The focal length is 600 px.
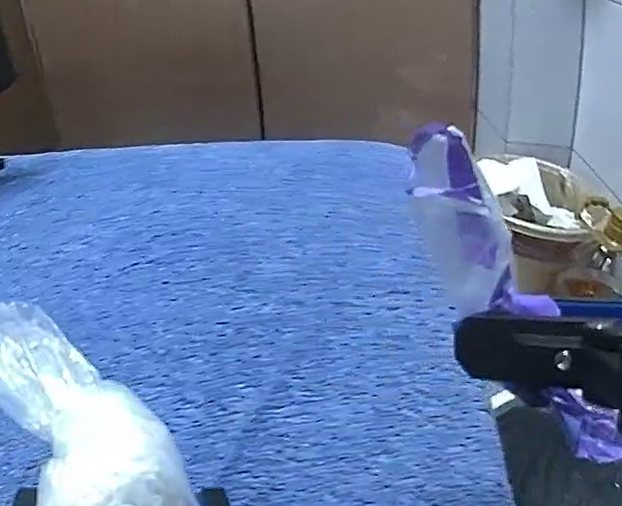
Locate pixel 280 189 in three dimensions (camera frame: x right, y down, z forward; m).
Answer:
(-0.024, -0.052, 0.486)

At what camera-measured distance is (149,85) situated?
1.161 metres

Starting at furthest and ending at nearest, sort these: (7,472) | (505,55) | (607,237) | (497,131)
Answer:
(497,131)
(505,55)
(607,237)
(7,472)

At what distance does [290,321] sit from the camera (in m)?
0.335

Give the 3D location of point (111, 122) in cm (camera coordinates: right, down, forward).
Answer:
(-40.8, -28.7, 119.6)

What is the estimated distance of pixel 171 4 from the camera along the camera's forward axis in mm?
1075

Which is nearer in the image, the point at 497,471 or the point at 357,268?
the point at 497,471

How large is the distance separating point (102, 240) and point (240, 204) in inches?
4.35

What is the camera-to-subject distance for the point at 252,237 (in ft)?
1.376

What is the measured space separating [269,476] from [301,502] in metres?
0.020

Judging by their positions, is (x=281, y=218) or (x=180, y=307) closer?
(x=180, y=307)

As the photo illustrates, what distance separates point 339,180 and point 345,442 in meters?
0.277

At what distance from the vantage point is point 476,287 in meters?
0.171

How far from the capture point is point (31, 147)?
106.6 centimetres

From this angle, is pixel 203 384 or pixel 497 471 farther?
pixel 203 384

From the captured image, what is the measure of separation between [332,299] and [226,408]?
0.345ft

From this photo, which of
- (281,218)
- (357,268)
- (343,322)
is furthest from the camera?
(281,218)

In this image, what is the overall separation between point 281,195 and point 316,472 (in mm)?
269

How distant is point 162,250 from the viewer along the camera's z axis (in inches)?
15.98

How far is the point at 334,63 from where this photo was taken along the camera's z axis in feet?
3.787

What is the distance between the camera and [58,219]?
452mm

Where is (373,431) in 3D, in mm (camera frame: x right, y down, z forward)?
(32, 80, 267)

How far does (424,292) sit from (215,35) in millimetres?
911
